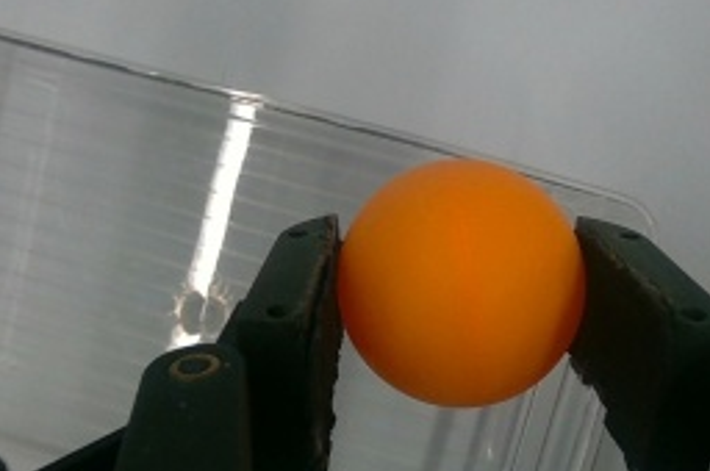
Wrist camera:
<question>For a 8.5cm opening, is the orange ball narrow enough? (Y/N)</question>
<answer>Y.</answer>
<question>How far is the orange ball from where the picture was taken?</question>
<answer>7.9cm.</answer>
